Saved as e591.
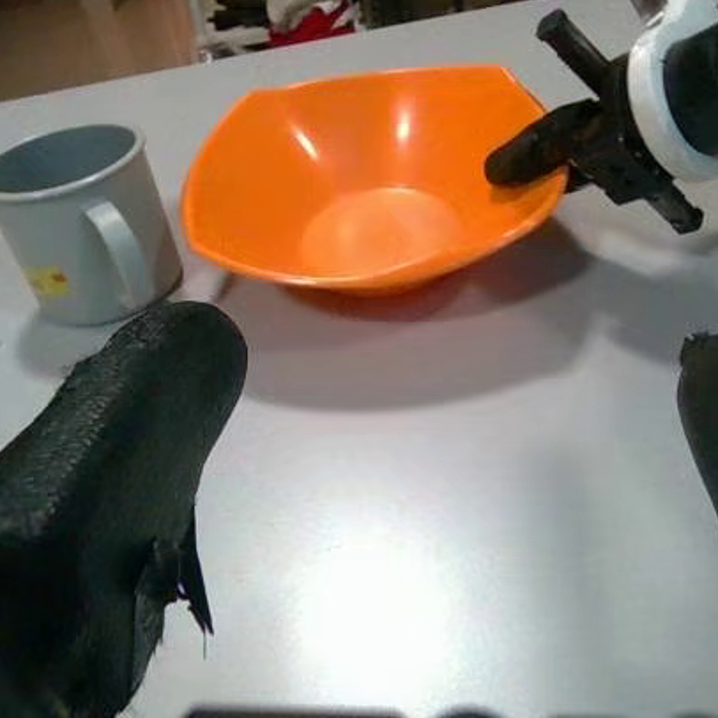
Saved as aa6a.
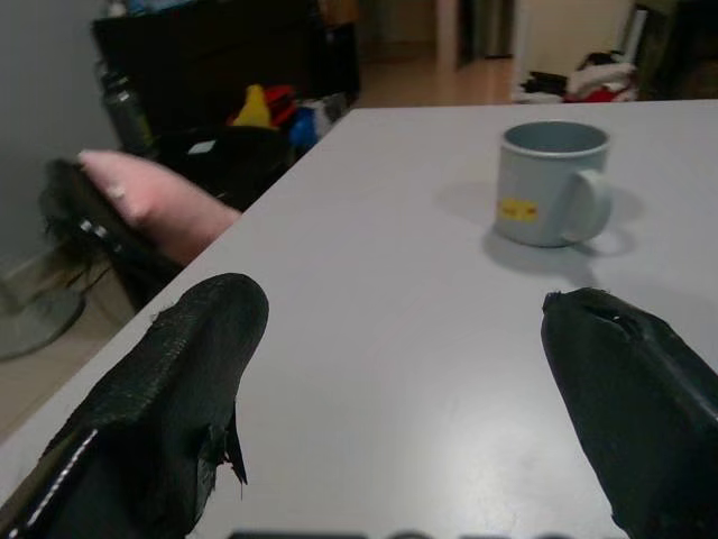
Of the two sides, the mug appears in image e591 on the left.
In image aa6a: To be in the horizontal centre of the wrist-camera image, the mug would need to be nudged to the left.
